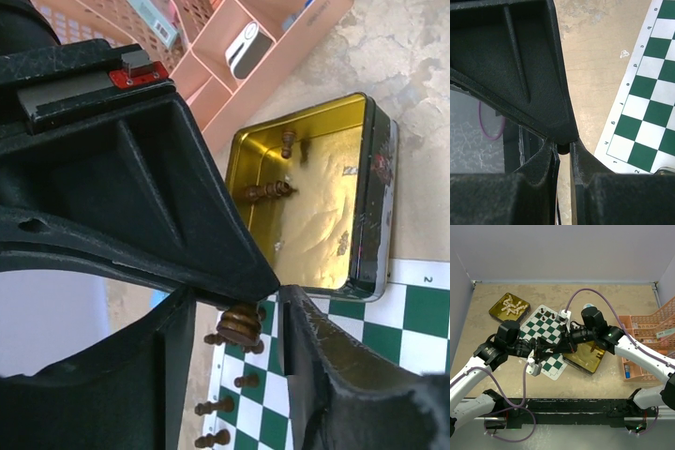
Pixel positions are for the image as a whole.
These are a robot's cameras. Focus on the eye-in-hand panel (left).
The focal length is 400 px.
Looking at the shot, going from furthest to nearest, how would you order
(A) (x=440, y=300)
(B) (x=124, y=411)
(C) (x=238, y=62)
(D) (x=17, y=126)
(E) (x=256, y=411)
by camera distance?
1. (C) (x=238, y=62)
2. (E) (x=256, y=411)
3. (A) (x=440, y=300)
4. (D) (x=17, y=126)
5. (B) (x=124, y=411)

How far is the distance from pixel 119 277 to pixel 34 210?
4.1 cm

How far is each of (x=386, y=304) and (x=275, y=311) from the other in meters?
0.133

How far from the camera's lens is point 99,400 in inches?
2.41

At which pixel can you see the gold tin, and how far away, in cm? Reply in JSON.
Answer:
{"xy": [310, 206], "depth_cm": 41.2}

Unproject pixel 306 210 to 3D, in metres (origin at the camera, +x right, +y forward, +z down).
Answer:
(0.085, 0.416, -0.015)

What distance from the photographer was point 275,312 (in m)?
0.435

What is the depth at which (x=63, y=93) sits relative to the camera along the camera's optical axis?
0.133m

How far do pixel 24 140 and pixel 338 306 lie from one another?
0.314 m

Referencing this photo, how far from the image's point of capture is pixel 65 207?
0.450ft

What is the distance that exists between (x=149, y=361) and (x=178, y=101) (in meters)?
0.095

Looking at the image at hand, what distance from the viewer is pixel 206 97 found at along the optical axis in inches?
20.33

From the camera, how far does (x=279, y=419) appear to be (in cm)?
40.6

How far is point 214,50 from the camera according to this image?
49.7 centimetres

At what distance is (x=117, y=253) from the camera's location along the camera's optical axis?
13.5 cm

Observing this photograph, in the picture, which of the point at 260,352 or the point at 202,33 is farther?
the point at 202,33

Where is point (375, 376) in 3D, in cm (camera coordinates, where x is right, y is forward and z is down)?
(2.6, 6.8, 2.6)

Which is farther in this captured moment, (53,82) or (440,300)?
(440,300)
